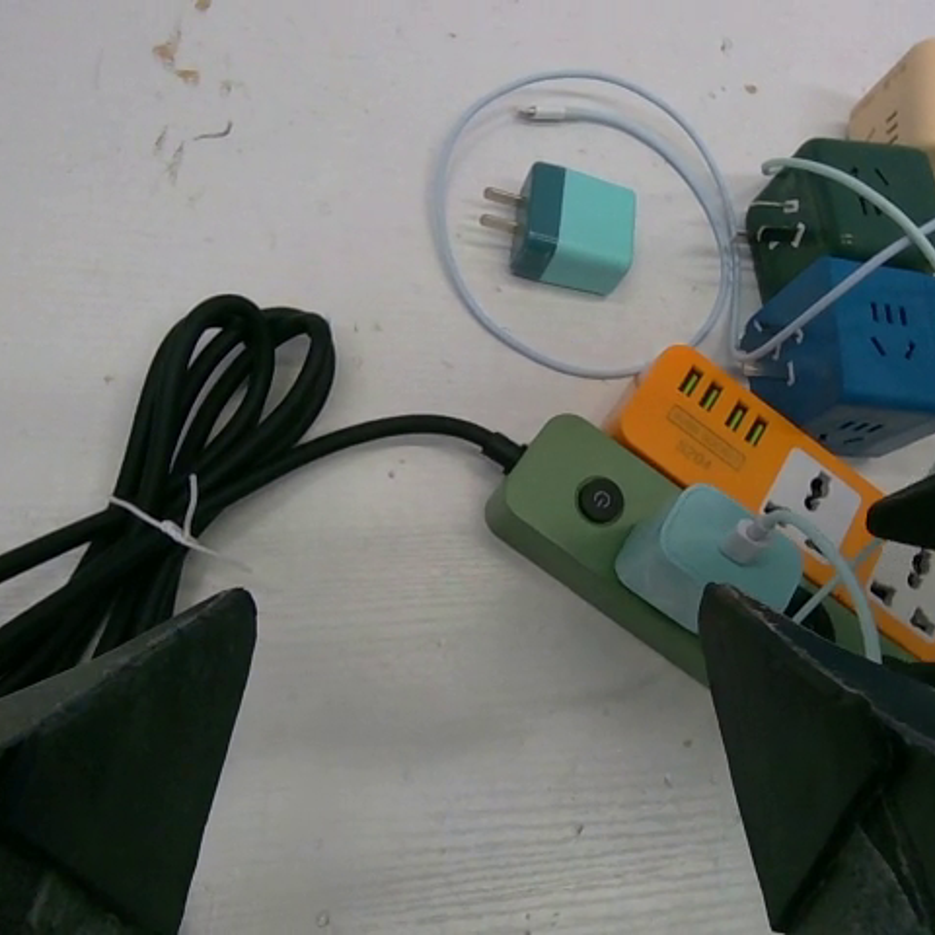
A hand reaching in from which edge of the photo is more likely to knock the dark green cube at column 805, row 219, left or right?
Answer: right
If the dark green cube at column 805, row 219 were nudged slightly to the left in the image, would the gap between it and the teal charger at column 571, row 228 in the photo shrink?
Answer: yes
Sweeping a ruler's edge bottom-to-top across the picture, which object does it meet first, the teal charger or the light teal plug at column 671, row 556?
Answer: the light teal plug
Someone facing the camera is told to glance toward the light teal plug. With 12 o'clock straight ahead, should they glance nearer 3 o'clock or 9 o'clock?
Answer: 9 o'clock
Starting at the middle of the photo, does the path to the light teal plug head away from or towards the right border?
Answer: towards
